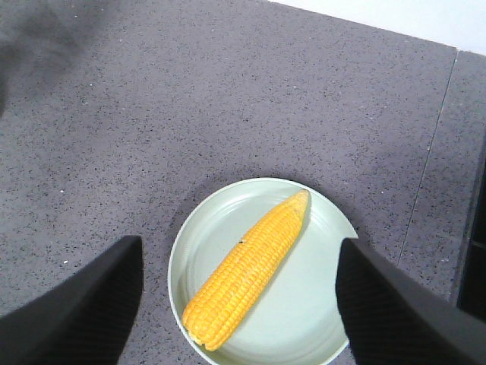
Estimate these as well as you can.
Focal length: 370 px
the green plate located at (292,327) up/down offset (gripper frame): down 19.2 cm
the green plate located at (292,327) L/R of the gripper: right
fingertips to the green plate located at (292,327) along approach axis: 17.3 cm
